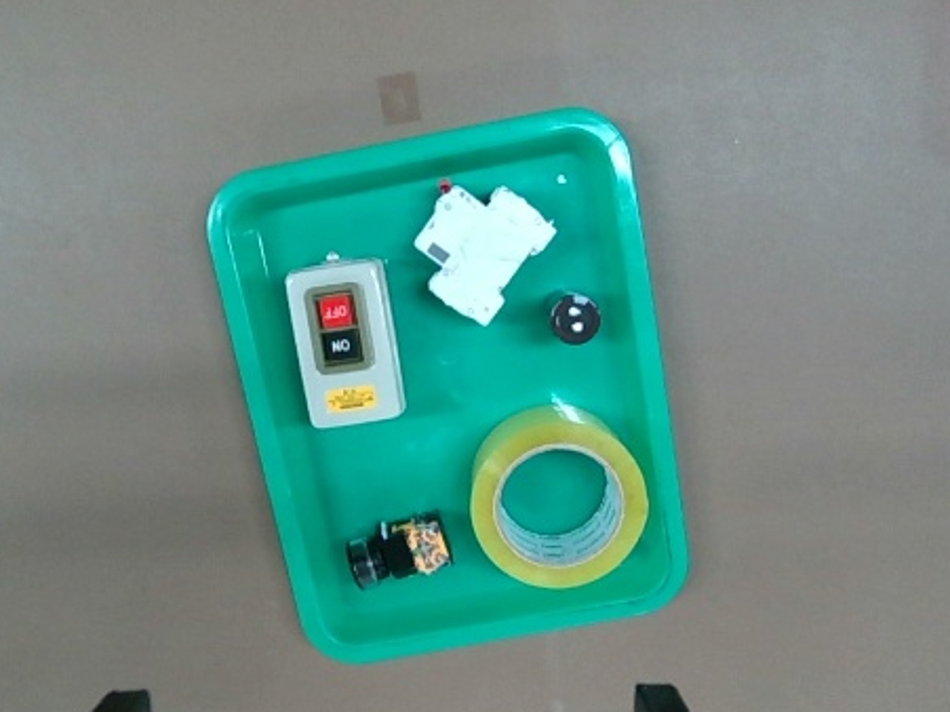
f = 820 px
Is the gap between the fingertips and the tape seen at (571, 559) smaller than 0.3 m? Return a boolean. false
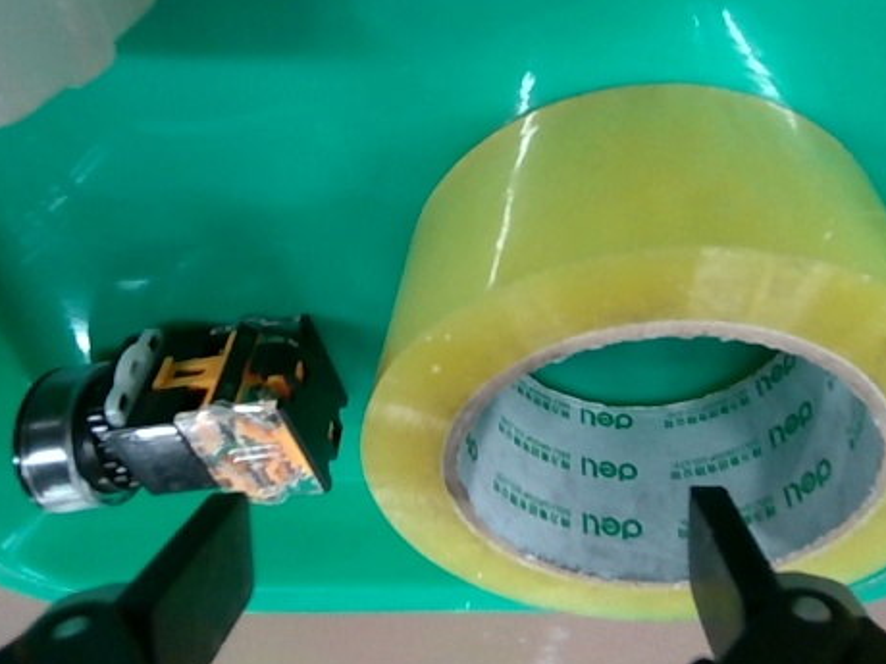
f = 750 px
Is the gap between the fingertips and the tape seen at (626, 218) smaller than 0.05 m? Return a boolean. false
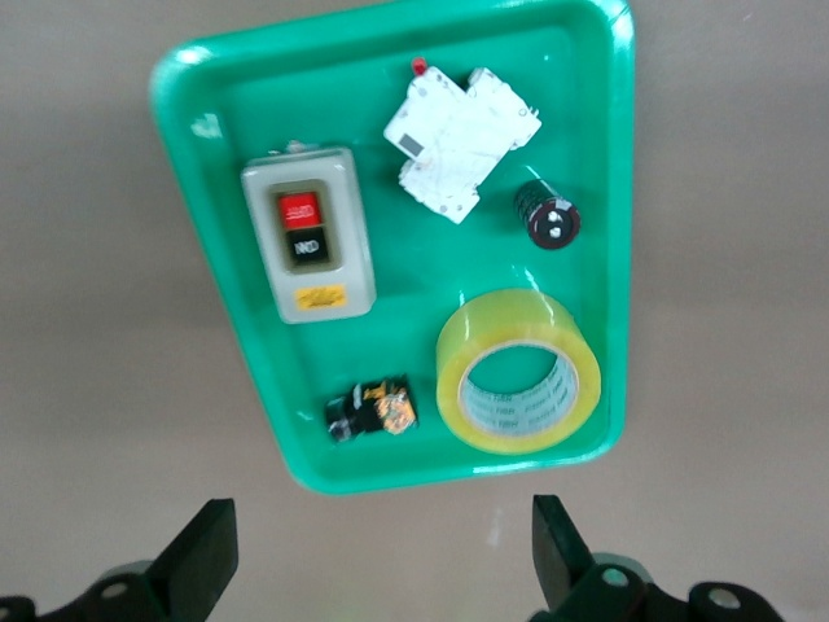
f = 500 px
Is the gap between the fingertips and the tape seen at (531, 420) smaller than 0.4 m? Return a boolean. true
